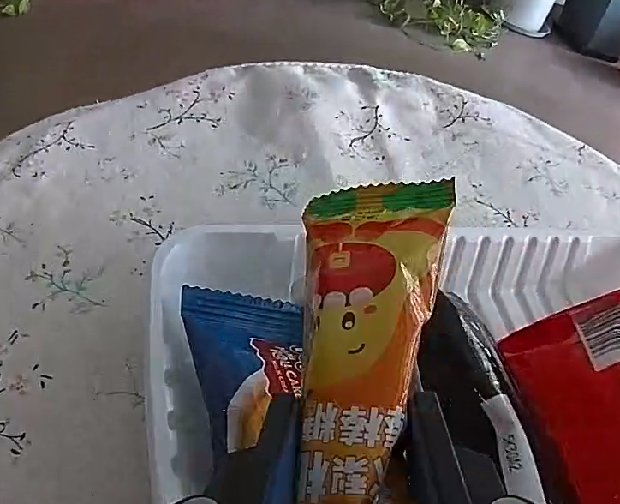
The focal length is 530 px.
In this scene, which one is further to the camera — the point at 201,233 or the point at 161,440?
the point at 201,233

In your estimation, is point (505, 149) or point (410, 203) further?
point (505, 149)

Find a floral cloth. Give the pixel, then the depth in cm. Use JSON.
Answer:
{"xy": [27, 241], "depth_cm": 23.4}

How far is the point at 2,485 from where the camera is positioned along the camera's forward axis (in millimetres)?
160

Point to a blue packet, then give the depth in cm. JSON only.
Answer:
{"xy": [233, 352], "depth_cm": 17.7}

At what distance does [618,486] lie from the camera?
0.486ft

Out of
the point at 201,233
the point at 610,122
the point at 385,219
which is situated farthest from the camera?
the point at 610,122

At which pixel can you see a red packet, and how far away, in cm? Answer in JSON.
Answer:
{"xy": [592, 411], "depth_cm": 16.3}

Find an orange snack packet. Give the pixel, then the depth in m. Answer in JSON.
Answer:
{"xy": [360, 378], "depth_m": 0.112}

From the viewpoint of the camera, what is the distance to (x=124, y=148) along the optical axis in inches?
11.34

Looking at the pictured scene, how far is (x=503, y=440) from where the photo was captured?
152mm

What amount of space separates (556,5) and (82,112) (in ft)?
7.568

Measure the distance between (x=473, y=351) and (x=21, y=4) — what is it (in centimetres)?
164.0

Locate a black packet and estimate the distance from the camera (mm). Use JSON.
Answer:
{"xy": [467, 378], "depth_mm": 168}

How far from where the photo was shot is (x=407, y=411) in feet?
0.365

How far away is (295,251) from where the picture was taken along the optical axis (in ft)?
0.737

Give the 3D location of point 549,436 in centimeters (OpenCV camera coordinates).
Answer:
(8.6, 6.7, 17.0)

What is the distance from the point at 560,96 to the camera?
157.5cm

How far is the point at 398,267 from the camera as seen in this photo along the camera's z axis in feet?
0.405

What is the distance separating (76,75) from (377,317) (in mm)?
1253

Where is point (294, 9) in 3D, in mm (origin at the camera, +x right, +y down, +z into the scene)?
(-60, -762, 1543)

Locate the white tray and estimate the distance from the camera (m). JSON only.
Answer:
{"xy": [550, 253], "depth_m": 0.261}

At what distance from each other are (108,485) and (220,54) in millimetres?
1283
